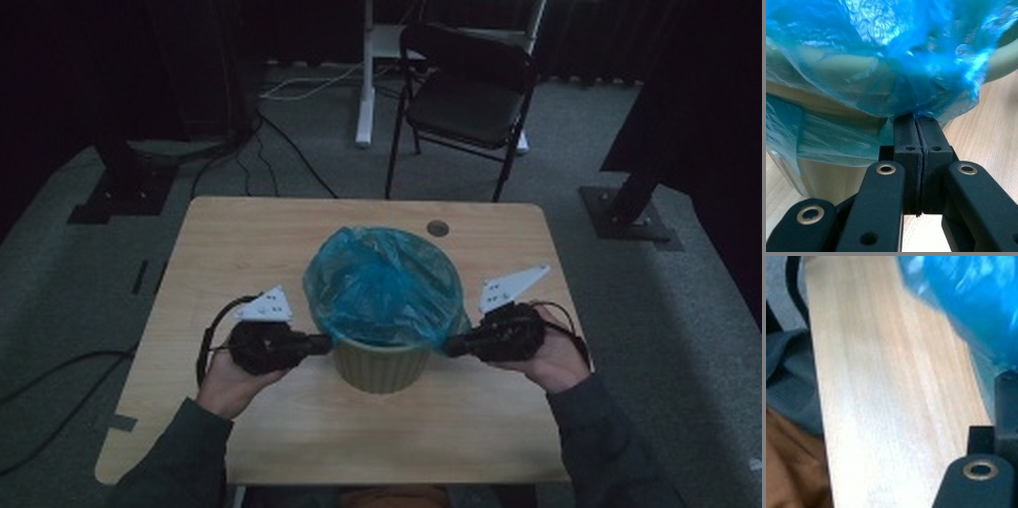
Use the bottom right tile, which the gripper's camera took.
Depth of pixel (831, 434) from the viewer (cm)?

Approximately 33.4 cm

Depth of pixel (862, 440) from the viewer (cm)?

Approximately 32.1 cm

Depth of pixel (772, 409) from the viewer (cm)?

Approximately 41.2 cm

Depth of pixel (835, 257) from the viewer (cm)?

Approximately 43.6 cm

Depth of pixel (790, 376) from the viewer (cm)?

Approximately 42.8 cm

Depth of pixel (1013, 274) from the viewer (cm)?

Approximately 9.7 cm

